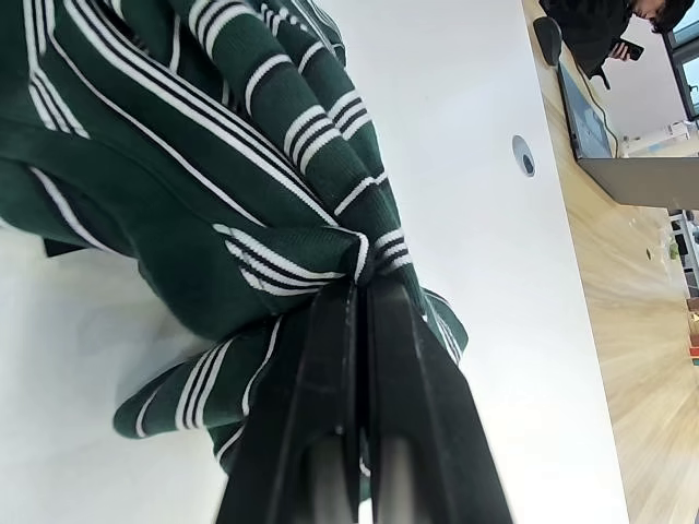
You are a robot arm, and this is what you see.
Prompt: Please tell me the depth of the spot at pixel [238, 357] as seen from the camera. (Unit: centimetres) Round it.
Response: 9 cm

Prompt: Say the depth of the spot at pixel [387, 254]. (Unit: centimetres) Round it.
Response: 9 cm

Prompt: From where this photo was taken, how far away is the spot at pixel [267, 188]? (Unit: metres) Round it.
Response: 0.09 m

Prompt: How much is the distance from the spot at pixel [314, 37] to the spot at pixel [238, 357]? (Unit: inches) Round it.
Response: 4 in

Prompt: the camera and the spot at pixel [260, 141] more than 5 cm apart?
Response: yes

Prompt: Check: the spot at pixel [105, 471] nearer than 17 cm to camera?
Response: yes

